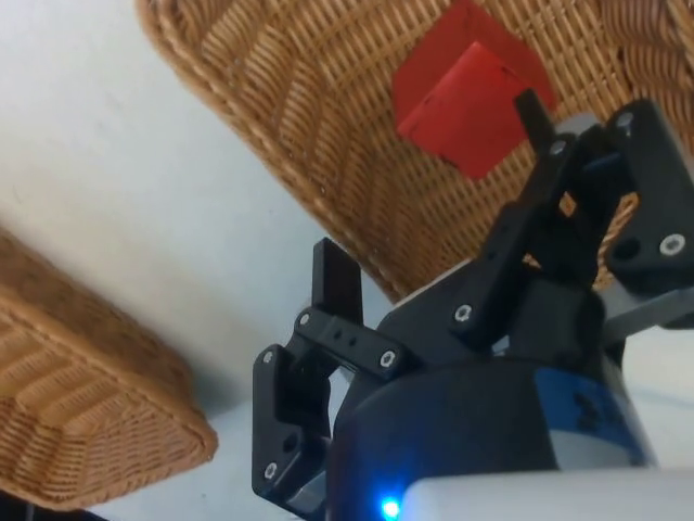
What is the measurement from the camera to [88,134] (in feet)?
1.212

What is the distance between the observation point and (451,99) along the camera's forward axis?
0.915 ft

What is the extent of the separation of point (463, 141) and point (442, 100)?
24 mm

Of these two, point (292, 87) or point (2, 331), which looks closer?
point (292, 87)

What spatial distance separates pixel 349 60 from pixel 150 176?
0.143 m

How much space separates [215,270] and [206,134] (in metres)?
0.107

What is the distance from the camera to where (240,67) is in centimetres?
28.7

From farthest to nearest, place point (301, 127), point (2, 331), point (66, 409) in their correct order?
1. point (66, 409)
2. point (2, 331)
3. point (301, 127)

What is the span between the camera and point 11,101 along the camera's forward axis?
0.356 m

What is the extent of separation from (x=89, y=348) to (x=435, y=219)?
0.737 feet

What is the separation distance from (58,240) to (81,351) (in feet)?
0.249

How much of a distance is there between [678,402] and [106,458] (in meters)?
0.466

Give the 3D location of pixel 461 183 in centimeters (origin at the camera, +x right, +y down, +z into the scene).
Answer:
(6.3, -5.0, 37.2)

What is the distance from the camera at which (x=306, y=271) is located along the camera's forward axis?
0.445 m

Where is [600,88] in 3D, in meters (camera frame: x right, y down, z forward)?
(0.126, -0.092, 0.335)

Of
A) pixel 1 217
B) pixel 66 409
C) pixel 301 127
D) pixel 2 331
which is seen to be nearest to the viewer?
pixel 301 127

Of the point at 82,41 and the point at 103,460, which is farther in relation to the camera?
the point at 103,460

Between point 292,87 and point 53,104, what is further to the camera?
point 53,104

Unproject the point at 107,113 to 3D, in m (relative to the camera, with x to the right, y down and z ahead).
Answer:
(-0.131, -0.086, 0.360)

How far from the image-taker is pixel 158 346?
0.488 meters

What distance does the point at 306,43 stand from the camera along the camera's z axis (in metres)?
0.316

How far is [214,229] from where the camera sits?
419 mm

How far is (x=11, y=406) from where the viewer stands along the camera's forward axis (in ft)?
1.750
